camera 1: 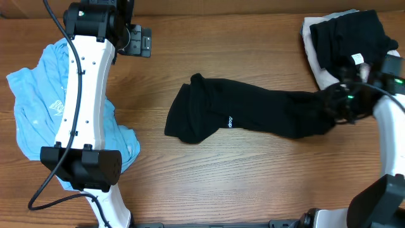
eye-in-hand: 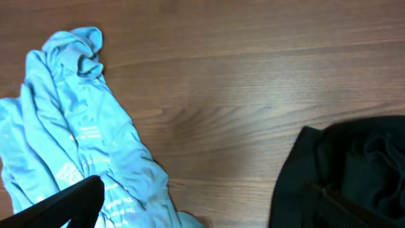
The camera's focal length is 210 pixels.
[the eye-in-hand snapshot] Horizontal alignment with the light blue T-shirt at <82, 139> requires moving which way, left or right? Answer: left
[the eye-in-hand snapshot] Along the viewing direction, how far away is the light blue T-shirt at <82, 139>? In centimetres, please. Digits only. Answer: 37.9
